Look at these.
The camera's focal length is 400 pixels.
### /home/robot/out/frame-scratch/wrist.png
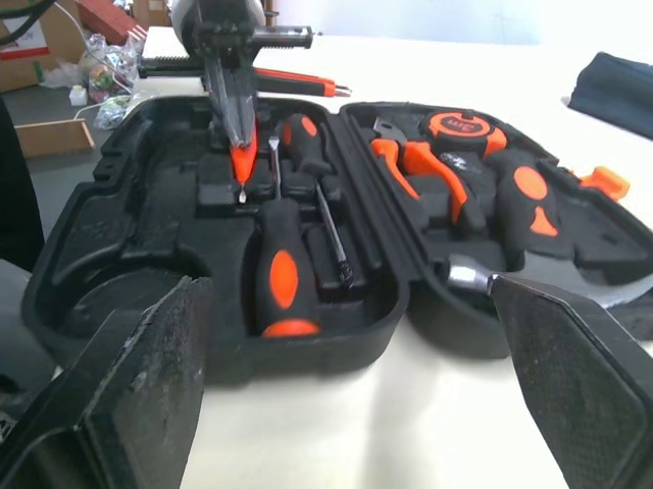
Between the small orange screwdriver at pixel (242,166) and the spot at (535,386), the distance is 20.5 centimeters.
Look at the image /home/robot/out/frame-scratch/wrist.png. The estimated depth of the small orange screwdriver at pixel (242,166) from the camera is 24.7 centimeters.
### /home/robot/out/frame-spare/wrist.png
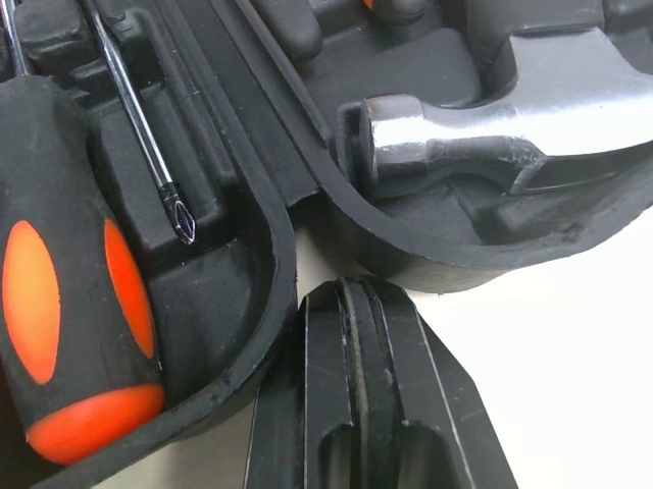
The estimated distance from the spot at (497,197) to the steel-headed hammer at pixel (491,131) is 1.7 centimeters.
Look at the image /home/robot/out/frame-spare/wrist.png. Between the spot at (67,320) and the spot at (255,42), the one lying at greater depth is the spot at (255,42).
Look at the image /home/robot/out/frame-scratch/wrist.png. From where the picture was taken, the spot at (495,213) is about 24.4 centimeters away.
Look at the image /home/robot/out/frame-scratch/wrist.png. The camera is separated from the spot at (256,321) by 16.3 centimeters.
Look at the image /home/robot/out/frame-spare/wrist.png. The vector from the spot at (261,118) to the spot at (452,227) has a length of 5.4 centimeters.
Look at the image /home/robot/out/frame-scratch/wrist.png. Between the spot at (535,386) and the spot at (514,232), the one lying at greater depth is the spot at (514,232).
